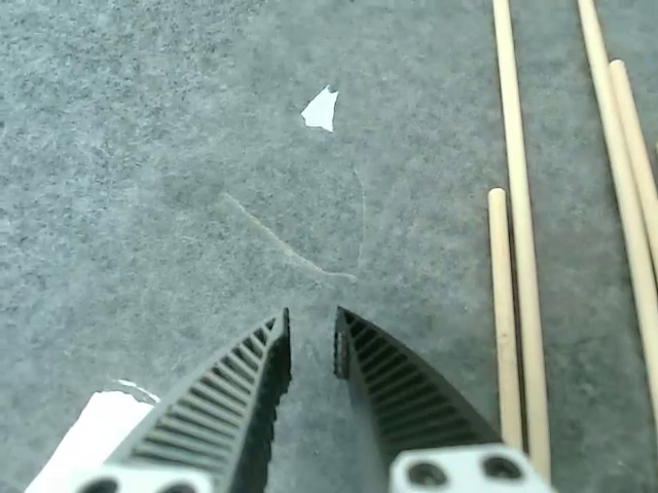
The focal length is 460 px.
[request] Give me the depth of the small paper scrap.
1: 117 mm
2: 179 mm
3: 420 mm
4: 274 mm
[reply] 2
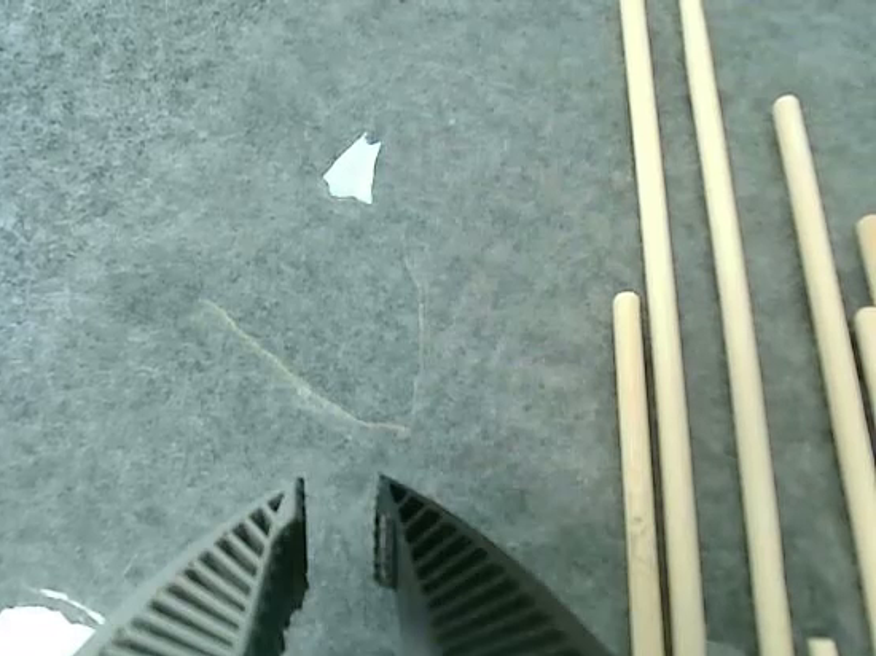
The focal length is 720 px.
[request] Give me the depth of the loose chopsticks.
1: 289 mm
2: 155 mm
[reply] 2
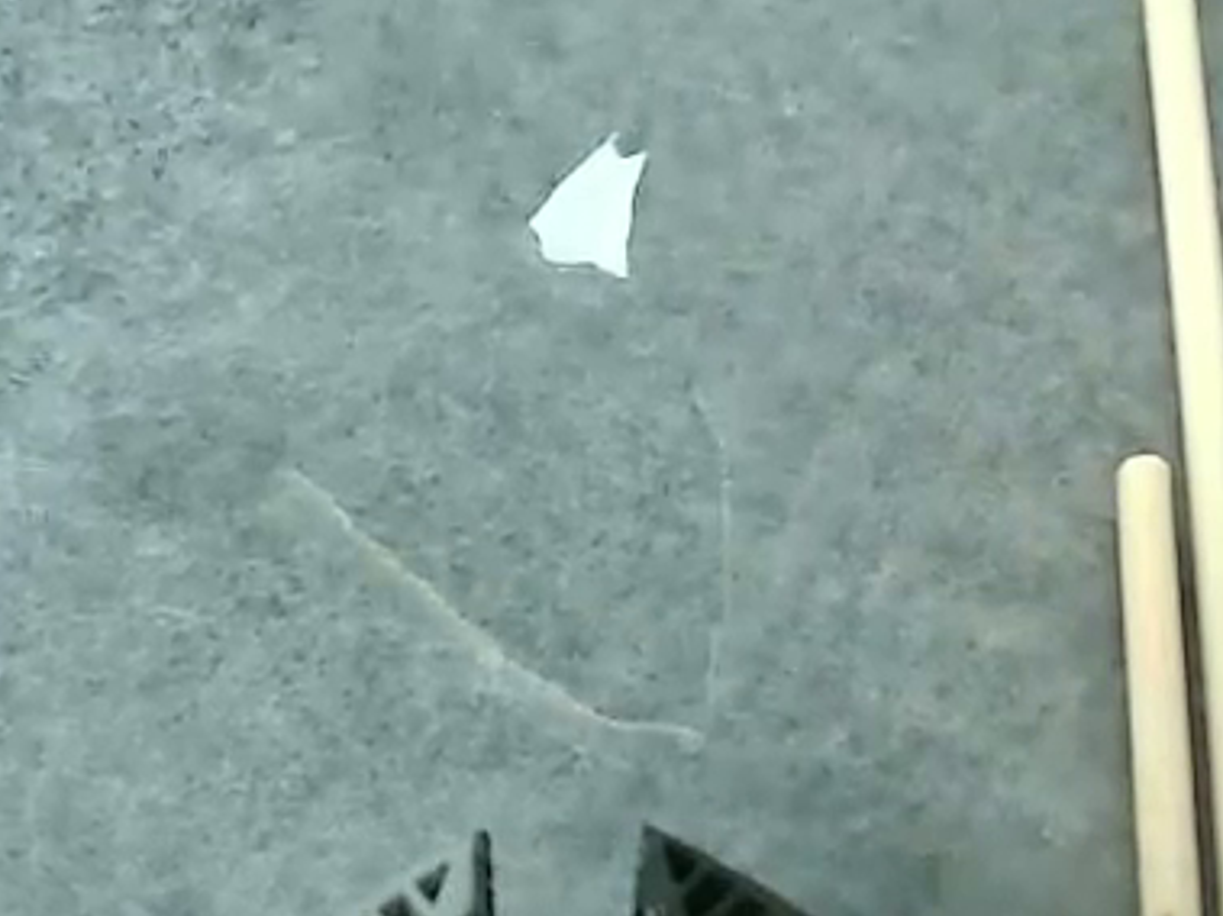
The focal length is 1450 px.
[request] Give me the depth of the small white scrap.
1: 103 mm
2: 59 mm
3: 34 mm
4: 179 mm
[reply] 4
